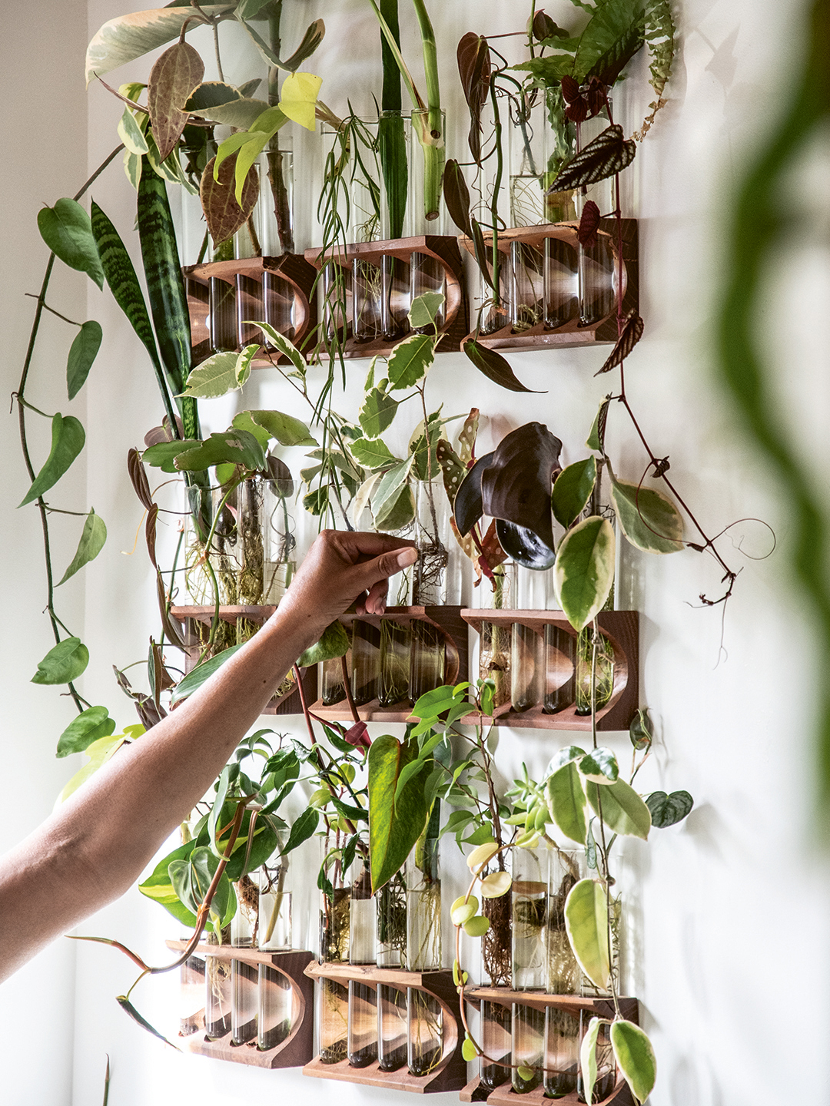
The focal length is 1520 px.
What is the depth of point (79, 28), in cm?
178.5
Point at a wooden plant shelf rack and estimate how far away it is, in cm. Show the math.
Position in the image: (573, 326)
Opposite edges: (485, 346), (635, 235)
Apparent size = √((635 - 485)² + (346 - 235)²) = 187 px
Real size ≈ 17.5 cm
Distance = focal length · real size / apparent size = 1520 · 17.5 / 187 = 142.2 cm
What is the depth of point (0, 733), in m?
1.695
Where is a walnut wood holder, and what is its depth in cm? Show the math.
Position in the image: (623, 671)
Opposite edges: (462, 616), (639, 680)
Apparent size = √((639 - 462)² + (680 - 616)²) = 188 px
Real size ≈ 17.7 cm
Distance = focal length · real size / apparent size = 1520 · 17.7 / 188 = 143.1 cm
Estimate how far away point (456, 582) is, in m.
1.527
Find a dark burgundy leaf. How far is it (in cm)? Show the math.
Position in the image: (522, 480)
Opposite edges: (512, 554), (528, 422)
Apparent size = √((528 - 512)² + (554 - 422)²) = 133 px
Real size ≈ 12.0 cm
Distance = focal length · real size / apparent size = 1520 · 12.0 / 133 = 137.1 cm
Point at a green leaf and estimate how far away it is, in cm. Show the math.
Position in the image: (393, 806)
Opposite edges: (382, 886), (395, 739)
Apparent size = √((395 - 382)² + (886 - 739)²) = 148 px
Real size ≈ 13.5 cm
Distance = focal length · real size / apparent size = 1520 · 13.5 / 148 = 138.6 cm
